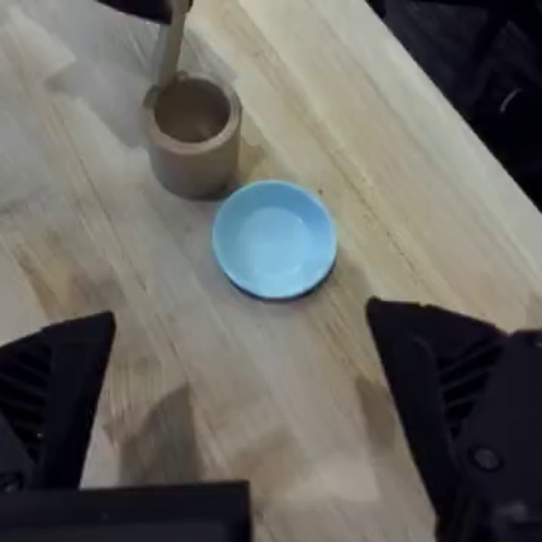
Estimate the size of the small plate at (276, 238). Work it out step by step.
Actual span: about 7.8 cm
Edges: (213, 240), (336, 240)
Apparent span = 336 - 213 = 123 px
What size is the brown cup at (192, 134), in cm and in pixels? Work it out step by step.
Actual span: about 7.4 cm
Edges: (192, 77), (192, 197)
Apparent span = 197 - 77 = 120 px
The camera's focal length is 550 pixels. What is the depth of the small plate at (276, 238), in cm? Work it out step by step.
Depth = focal length * actual span / apparent span = 550 * 7.8 / 123 = 34.9 cm
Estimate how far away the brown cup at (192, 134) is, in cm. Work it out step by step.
Depth = focal length * actual span / apparent span = 550 * 7.4 / 120 = 33.9 cm
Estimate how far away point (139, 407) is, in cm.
32.1
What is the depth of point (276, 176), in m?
0.37
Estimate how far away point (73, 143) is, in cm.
37.3
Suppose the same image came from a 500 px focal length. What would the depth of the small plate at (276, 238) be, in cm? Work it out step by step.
Depth = focal length * actual span / apparent span = 500 * 7.8 / 123 = 31.7 cm
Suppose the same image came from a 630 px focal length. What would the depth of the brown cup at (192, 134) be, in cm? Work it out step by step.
Depth = focal length * actual span / apparent span = 630 * 7.4 / 120 = 38.9 cm
